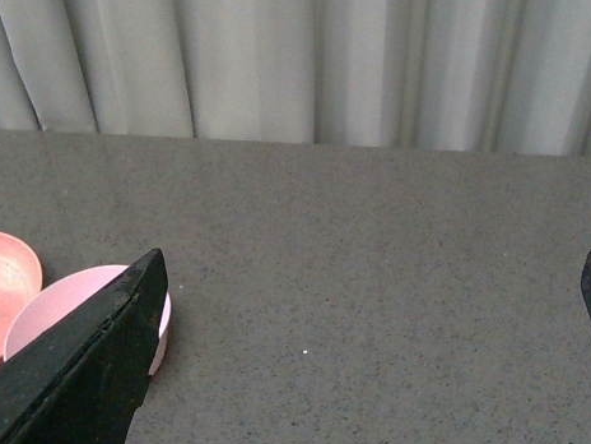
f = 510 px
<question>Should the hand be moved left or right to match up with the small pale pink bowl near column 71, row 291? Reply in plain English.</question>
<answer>Confirmed: left.</answer>
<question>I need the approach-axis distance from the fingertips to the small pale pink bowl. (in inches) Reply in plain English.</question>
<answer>Roughly 9.2 inches ahead of the tips.</answer>
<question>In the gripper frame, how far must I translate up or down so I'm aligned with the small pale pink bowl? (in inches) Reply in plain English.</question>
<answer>I'd say 9.9 inches down.</answer>
